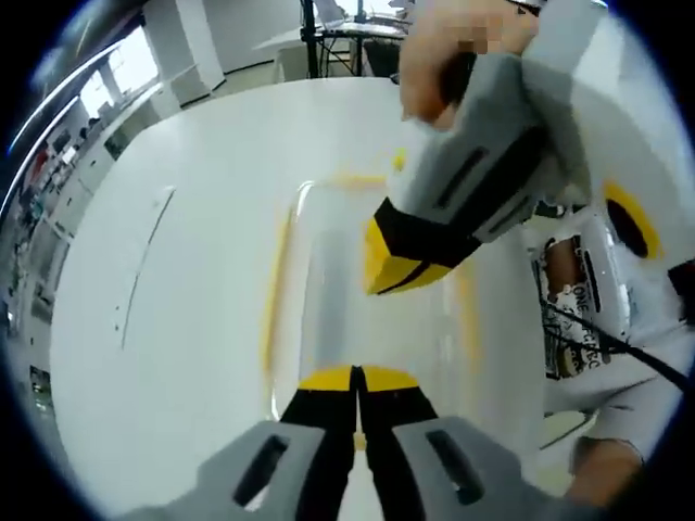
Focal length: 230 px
> Compute the depth of the spot at (x=469, y=404) in camera coordinates. Tell me briefly.
The spot at (x=469, y=404) is at a depth of 6in.
> Which is nearer to the camera, would you say: the spot at (x=494, y=317) or the spot at (x=212, y=243)? Use a full sentence.
When the spot at (x=494, y=317) and the spot at (x=212, y=243) are compared by distance to the camera, the closer is the spot at (x=494, y=317).
> What depth would a depth sensor at the camera report for the spot at (x=267, y=342)? Use a full sentence.
The z-distance from the camera to the spot at (x=267, y=342) is 8in.
> Looking at this photo, what's the depth of the spot at (x=376, y=104)? Use a full sentence.
The picture puts the spot at (x=376, y=104) at a depth of 16in.
> Distance of the spot at (x=352, y=151) from the lens? Use a full sentence.
The estimated depth of the spot at (x=352, y=151) from the camera is 13in.
